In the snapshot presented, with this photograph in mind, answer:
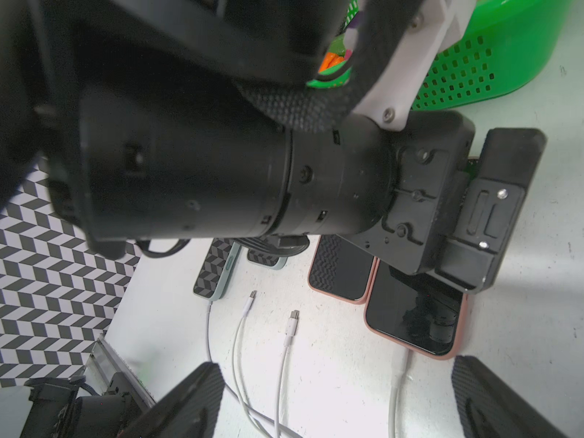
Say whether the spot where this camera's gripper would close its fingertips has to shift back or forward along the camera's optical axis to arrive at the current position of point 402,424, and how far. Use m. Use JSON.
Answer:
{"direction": "forward", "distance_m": 0.065}

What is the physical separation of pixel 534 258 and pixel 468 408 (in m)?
0.13

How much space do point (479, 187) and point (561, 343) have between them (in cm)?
10.6

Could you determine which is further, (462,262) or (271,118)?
(462,262)

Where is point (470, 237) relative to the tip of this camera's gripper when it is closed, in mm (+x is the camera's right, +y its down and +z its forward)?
(67, -46, 10)

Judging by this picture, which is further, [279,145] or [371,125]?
[371,125]

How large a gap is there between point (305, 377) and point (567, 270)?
0.659 feet

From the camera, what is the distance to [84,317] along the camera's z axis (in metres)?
0.58

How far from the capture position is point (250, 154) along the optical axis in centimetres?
7.1

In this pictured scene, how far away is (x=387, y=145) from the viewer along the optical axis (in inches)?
4.31

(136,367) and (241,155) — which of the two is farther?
(136,367)

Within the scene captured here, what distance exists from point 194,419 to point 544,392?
177mm

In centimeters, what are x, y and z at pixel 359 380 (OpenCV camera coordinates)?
(5.3, 11.8, 18.5)

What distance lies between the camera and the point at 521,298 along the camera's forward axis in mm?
141

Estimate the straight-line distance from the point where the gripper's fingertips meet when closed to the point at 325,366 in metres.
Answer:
0.13

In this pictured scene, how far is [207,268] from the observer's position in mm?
358

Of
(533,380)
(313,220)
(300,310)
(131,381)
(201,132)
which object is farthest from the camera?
(131,381)

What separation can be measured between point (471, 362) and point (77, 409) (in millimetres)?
453

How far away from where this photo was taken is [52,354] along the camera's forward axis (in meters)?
0.55

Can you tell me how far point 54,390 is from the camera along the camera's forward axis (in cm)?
31.6

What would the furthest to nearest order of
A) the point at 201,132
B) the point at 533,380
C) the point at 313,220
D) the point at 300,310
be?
the point at 300,310, the point at 533,380, the point at 313,220, the point at 201,132

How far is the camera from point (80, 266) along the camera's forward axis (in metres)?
0.57

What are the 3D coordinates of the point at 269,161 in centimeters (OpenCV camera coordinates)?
(-0.6, -1.6, 7.5)

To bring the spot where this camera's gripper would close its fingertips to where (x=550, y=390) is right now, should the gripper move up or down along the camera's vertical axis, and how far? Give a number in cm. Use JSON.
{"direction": "down", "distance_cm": 3.4}

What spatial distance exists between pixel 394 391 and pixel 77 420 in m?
0.39

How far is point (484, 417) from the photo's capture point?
2.45 inches

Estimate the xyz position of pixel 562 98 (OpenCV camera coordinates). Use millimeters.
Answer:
(199, -83, 167)
